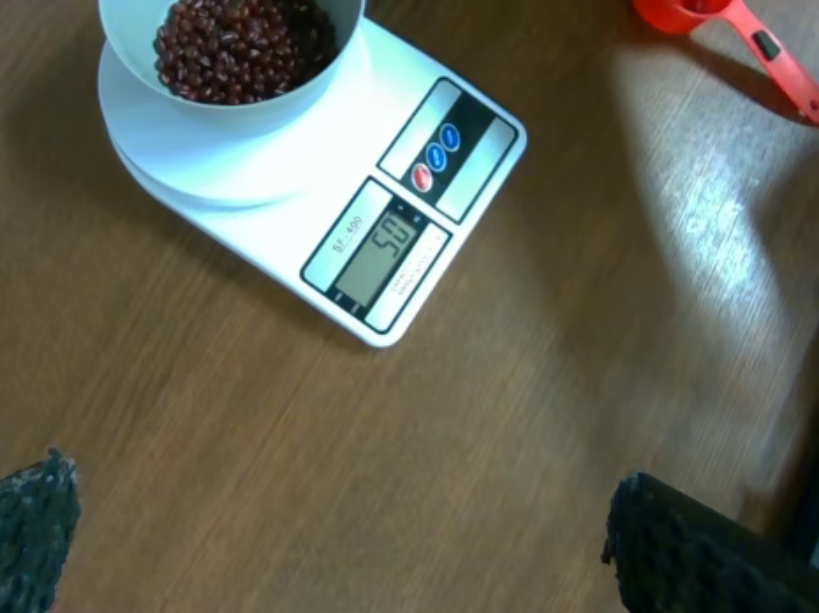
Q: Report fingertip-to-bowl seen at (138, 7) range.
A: About 27.1 centimetres
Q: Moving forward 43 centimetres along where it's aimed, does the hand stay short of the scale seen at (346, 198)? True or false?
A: False
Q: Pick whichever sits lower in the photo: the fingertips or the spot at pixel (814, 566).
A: The spot at pixel (814, 566)
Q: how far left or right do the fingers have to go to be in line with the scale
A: Left: 0.4 centimetres
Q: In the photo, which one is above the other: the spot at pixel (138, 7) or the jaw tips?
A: The spot at pixel (138, 7)
